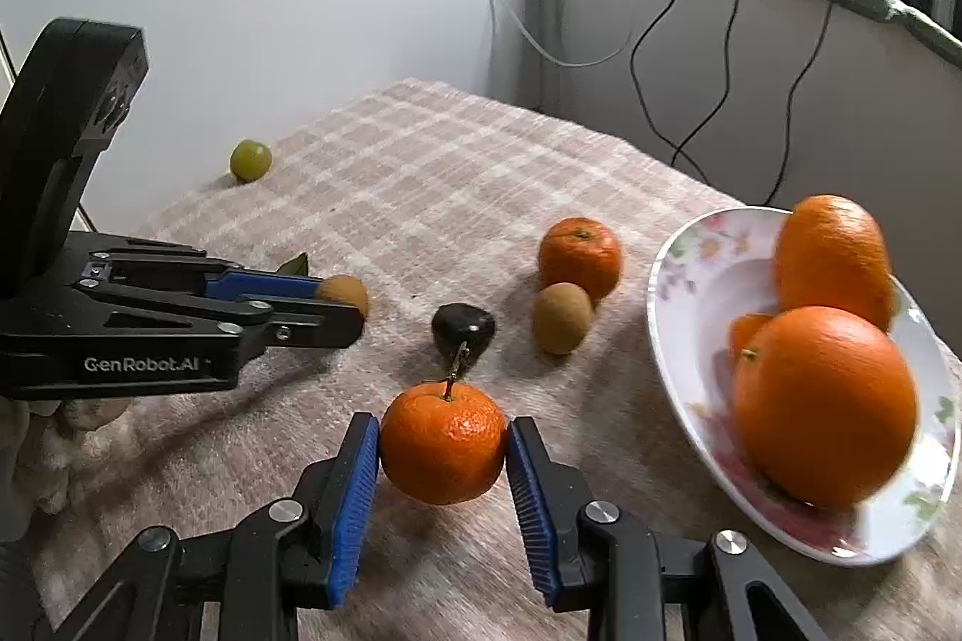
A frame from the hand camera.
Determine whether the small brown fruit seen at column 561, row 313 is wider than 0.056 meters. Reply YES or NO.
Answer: NO.
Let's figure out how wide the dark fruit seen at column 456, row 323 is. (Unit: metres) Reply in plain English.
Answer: The dark fruit seen at column 456, row 323 measures 0.024 meters across.
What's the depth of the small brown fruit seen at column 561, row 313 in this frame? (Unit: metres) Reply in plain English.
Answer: The small brown fruit seen at column 561, row 313 lies at roughly 0.169 meters from the camera.
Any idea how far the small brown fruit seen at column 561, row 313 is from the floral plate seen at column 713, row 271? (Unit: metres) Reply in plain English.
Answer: A string stretched from the small brown fruit seen at column 561, row 313 to the floral plate seen at column 713, row 271 would measure 0.080 meters.
